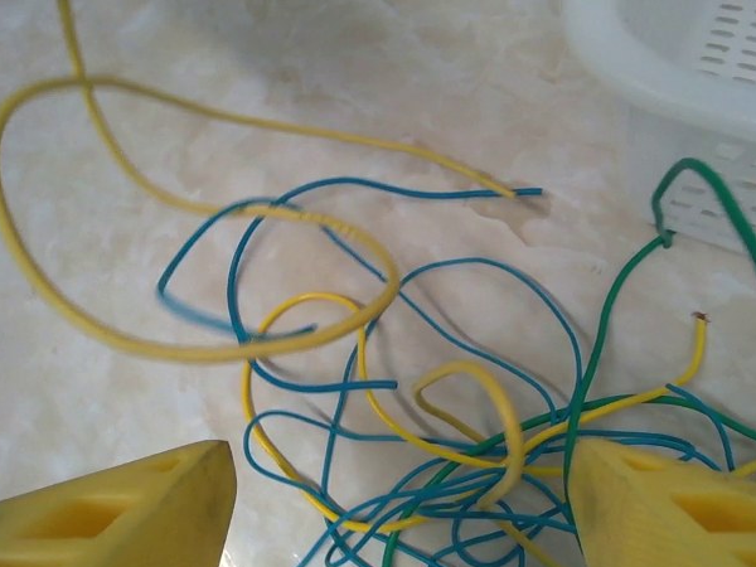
fingertips to the white basket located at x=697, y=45, forward component along the tool axis only?
Around 0.197 meters to go.
Side offset from my fingertips to the white basket?
It's 0.147 meters to the right.
